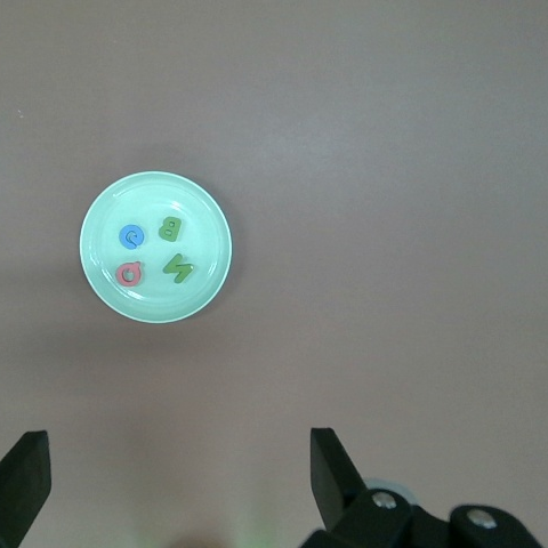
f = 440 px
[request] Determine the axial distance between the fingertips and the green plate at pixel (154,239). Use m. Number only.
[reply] 0.439
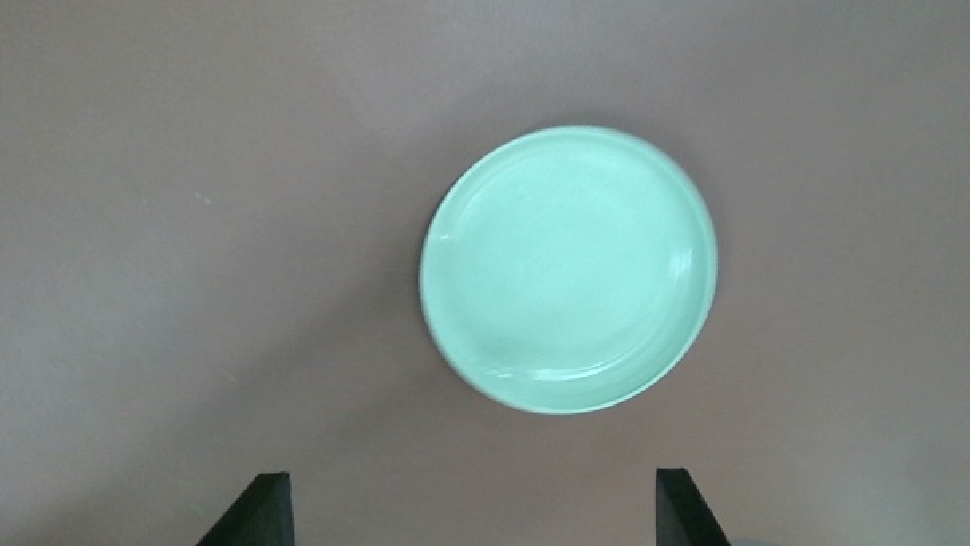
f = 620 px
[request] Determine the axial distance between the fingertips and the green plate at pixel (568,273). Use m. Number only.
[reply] 0.272
